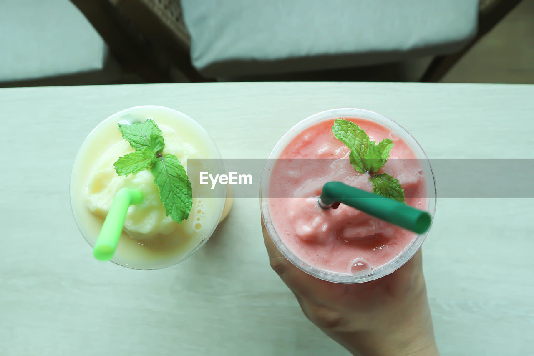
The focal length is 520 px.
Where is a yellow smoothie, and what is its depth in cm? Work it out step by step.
Position in the image: (147, 215)
Endpoints: (107, 118), (184, 258)
Size in the image = √((184 - 107)² + (258 - 118)²) = 160 px
Actual size ≈ 9.6 cm
Depth = focal length × actual size / size in the image = 520 × 9.6 / 160 = 31.2 cm
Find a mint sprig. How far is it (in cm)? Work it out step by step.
Position in the image: (157, 167)
Endpoints: (124, 124), (188, 216)
Size in the image = √((188 - 124)² + (216 - 124)²) = 112 px
Actual size ≈ 6.4 cm
Depth = focal length × actual size / size in the image = 520 × 6.4 / 112 = 29.7 cm
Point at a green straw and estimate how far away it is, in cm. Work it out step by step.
Position in the image: (375, 206)
Endpoints: (323, 189), (430, 223)
Size in the image = √((430 - 323)² + (223 - 189)²) = 112 px
Actual size ≈ 4.9 cm
Depth = focal length × actual size / size in the image = 520 × 4.9 / 112 = 22.8 cm
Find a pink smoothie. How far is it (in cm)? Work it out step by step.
Position in the image: (343, 223)
Endpoints: (289, 142), (390, 260)
Size in the image = √((390 - 289)² + (260 - 142)²) = 155 px
Actual size ≈ 9.0 cm
Depth = focal length × actual size / size in the image = 520 × 9.0 / 155 = 30.2 cm
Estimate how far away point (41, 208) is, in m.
0.380
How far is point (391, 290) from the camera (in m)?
0.325
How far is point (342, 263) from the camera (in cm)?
30.0
